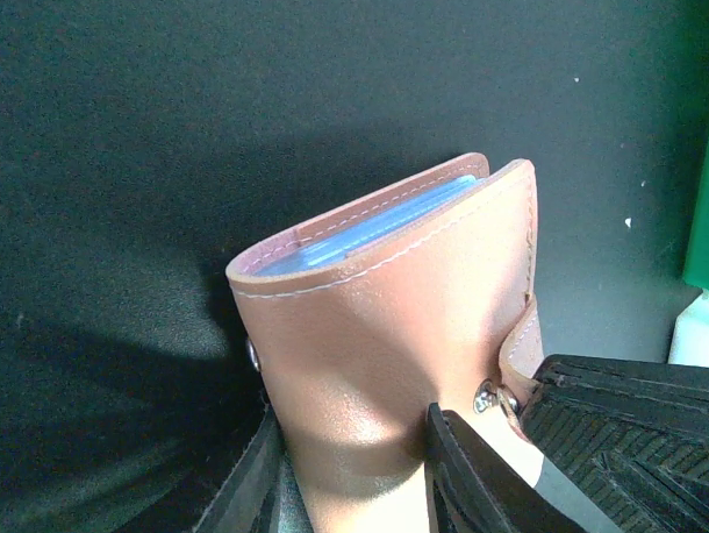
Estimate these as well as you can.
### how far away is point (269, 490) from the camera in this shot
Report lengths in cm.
Roughly 8.3 cm from the viewpoint.

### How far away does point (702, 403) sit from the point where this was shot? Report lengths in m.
0.078 m from the camera.

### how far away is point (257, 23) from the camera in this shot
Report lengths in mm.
Point (257, 23) sits about 74 mm away.

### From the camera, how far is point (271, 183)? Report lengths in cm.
It's about 8.2 cm away.

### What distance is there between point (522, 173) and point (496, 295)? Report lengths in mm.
Estimated: 27 mm.

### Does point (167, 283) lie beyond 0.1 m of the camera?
no

